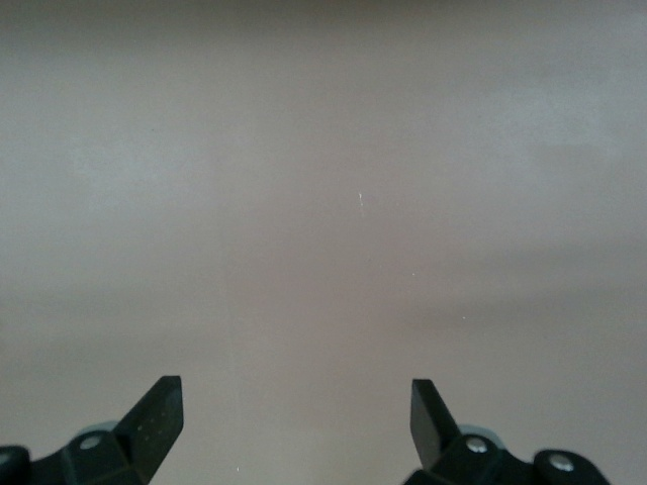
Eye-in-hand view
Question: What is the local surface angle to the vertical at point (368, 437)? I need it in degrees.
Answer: 90 degrees

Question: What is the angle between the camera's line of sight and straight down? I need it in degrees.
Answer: 7 degrees

